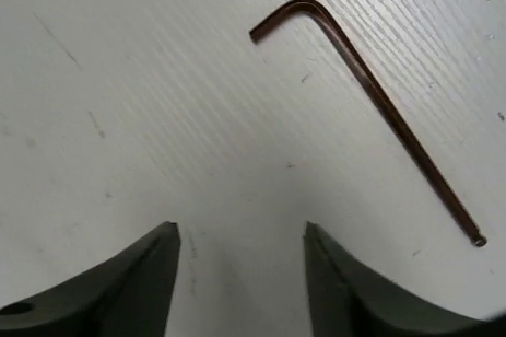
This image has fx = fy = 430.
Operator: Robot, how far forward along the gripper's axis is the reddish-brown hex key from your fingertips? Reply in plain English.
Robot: Depth-wise, along the approach, the reddish-brown hex key lies in front of the fingers by 10.3 centimetres.
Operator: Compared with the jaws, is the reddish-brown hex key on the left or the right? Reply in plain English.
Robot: In the photo, the reddish-brown hex key is found to the right of the gripper.
